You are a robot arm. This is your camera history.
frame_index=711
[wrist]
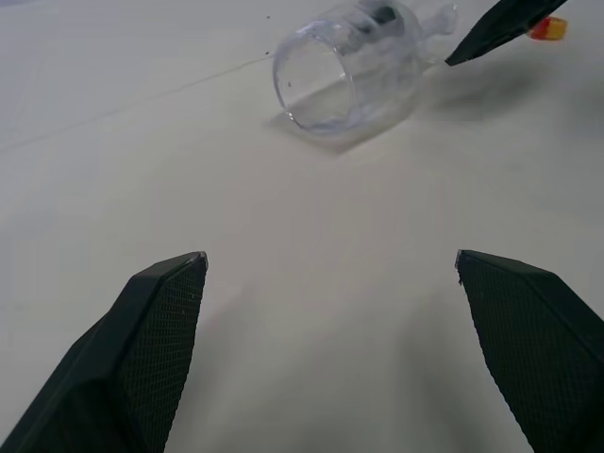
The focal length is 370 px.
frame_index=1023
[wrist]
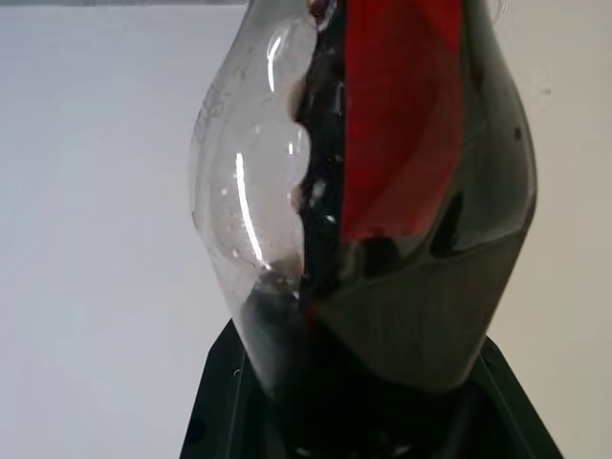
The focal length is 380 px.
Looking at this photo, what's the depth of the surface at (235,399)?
6.2 cm.
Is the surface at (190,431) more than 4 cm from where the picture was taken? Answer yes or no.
Yes.
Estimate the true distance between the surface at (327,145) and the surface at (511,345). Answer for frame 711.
17.7 cm.
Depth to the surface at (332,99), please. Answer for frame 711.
25.9 cm.
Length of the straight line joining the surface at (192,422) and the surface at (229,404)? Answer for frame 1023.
0.8 cm.
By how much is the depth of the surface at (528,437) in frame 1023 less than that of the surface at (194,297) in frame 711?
3.3 cm.
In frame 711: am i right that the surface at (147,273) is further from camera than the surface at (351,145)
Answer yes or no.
No.
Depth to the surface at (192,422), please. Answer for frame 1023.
6.3 cm.
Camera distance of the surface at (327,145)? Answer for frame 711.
23.4 cm.
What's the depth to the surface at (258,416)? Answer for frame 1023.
6.1 cm.
